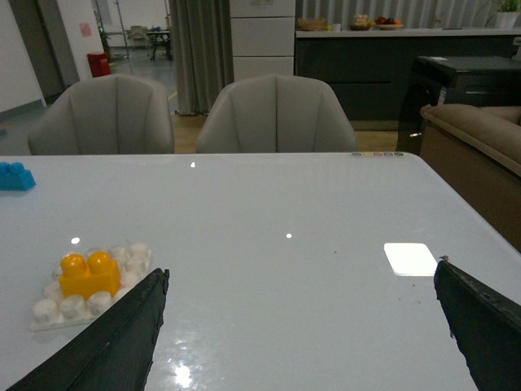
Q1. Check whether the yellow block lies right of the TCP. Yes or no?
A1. no

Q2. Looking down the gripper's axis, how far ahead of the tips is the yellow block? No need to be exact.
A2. 22 centimeters

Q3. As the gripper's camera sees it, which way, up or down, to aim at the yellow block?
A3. down

